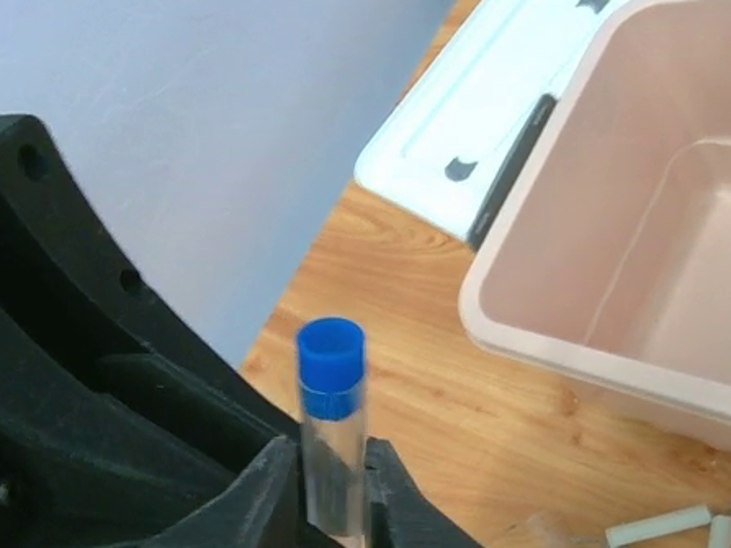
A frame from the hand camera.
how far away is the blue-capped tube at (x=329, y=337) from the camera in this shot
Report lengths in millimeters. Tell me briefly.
Seen from the camera, the blue-capped tube at (x=329, y=337) lies at a depth of 128 mm.
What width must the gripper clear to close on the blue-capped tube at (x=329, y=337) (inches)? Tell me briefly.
From the image, the width of the blue-capped tube at (x=329, y=337) is estimated at 0.5 in.
